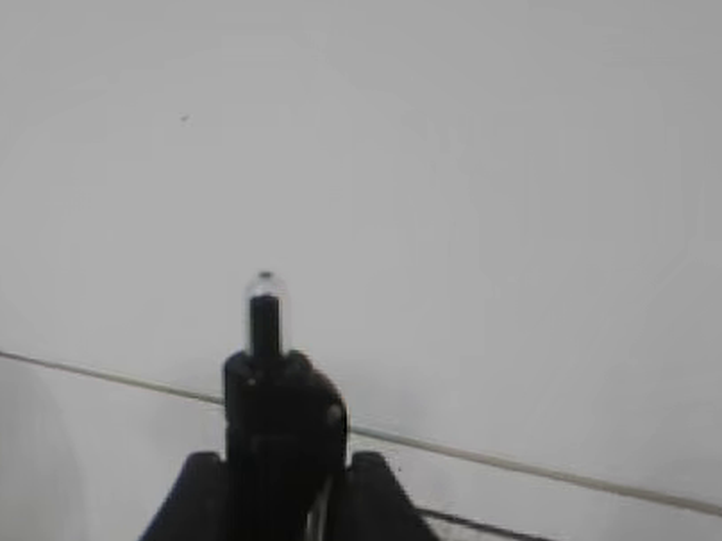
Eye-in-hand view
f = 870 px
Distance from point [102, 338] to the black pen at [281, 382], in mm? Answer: 266 millimetres
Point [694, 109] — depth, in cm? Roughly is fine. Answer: 43 centimetres
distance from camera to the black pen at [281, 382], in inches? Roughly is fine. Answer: 4 inches
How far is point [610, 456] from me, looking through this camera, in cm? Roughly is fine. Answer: 31 centimetres
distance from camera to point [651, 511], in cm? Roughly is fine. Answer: 29 centimetres
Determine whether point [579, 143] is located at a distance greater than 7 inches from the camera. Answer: yes
